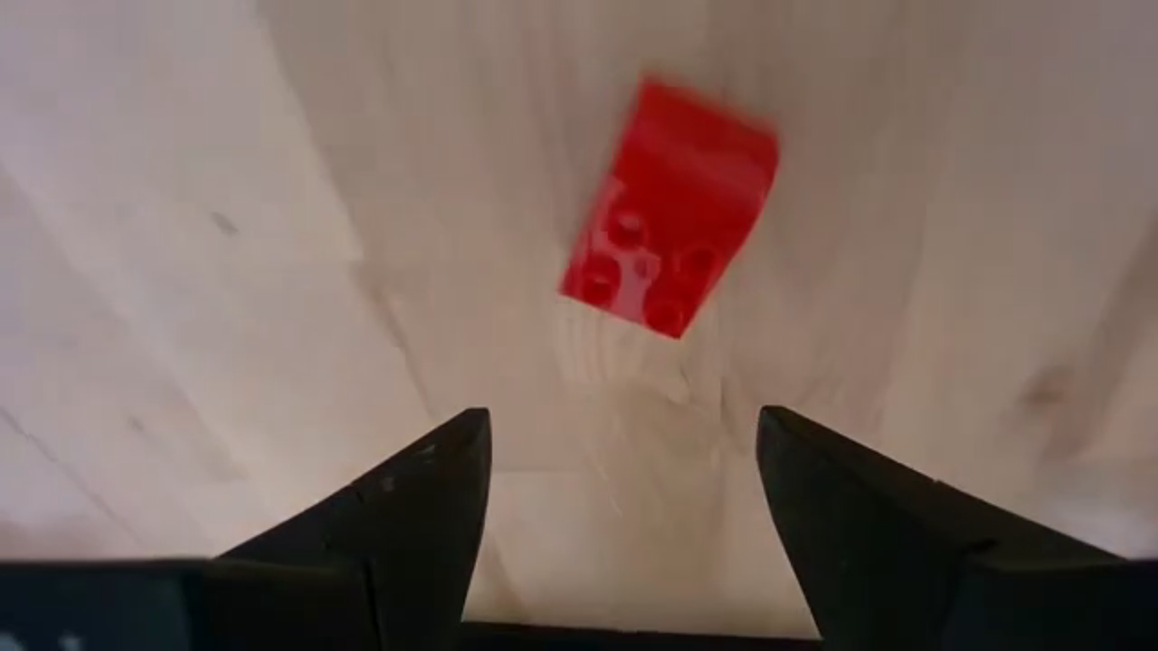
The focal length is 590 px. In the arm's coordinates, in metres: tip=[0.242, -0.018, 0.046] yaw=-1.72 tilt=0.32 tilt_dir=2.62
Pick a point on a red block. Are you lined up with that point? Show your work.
Red block: at (693, 170)
Going straight down, the gripper lands at: (644, 330)
Error right in the image ≈ 0.008 m
Error up in the image ≈ 0.036 m
Image right, in the arm's axes = (cos(yaw), sin(yaw)) = (cos(-1.72), sin(-1.72)) = (-0.149, -0.989)
Image up, in the arm's axes = (-sin(yaw), cos(yaw)) = (0.989, -0.149)
Move = error right · image right + error up · image up = 0.008 · (-0.149, -0.989) + 0.036 · (0.989, -0.149) = (0.034, -0.013) m
New position = tip + move = (0.242, -0.018) + (0.034, -0.013) = (0.276, -0.031) m
Length of the move = √(0.034² + (-0.013)²) = 0.036 m
Lined up (within 0.02 m)? 0.036 ≥ 0.02, so no
